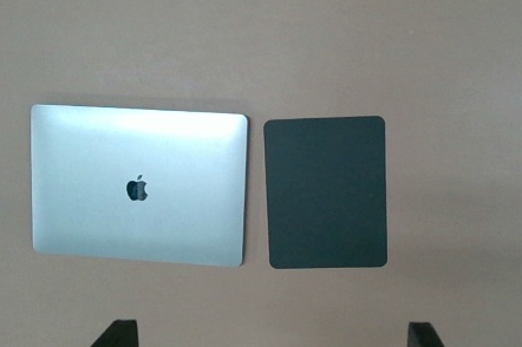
### left or right: which way should the laptop move to be centred horizontally in the shot?
right

### Can you confirm whether the laptop is narrower than 40 centimeters? Reply YES or NO.
YES

